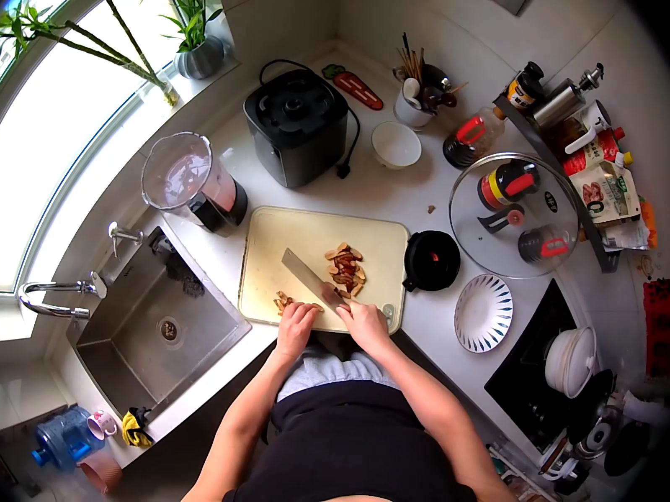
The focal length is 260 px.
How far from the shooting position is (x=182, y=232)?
0.58 metres

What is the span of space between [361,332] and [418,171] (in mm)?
447

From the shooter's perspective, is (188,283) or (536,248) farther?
(188,283)

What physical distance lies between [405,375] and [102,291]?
77.7cm

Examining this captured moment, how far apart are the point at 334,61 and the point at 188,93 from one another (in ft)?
1.56

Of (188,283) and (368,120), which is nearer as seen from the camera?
(368,120)

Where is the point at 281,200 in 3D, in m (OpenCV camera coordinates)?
(-0.127, -0.122, 0.605)

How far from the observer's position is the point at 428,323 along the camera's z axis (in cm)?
61.8

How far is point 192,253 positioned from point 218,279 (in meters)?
0.10

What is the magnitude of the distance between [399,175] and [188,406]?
85.9 cm

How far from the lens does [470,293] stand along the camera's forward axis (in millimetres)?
600

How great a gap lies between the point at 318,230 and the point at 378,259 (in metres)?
0.16

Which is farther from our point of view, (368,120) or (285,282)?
(368,120)

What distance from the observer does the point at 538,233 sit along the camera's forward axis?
0.58 m

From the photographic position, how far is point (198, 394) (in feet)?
1.79

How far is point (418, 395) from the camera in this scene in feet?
1.23

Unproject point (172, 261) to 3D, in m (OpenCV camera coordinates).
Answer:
(-0.532, 0.038, 0.730)

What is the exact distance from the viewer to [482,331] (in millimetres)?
587

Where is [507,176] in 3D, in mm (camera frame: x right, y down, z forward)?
(446, -186, 535)

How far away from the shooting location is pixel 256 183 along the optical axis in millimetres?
620

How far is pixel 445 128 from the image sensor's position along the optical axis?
65.7 cm
